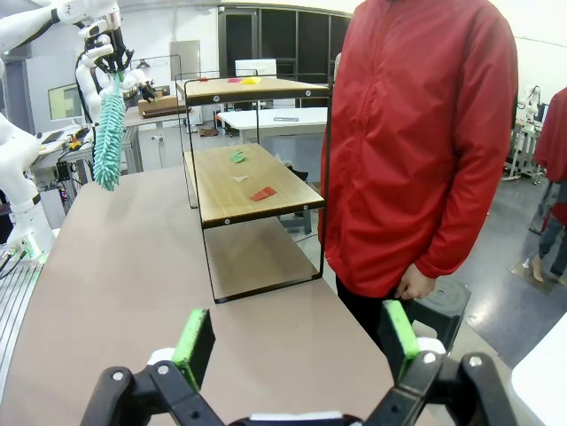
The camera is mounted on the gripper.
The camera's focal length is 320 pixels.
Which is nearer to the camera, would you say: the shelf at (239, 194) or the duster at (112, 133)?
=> the shelf
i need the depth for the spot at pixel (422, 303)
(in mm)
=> ~1057 mm
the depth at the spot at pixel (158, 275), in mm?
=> ~600 mm
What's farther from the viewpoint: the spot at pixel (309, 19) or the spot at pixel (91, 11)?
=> the spot at pixel (309, 19)
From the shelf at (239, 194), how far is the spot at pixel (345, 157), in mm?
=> ~221 mm
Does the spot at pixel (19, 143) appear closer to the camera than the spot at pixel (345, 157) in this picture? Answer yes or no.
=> no
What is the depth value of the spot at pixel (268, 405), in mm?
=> ~365 mm
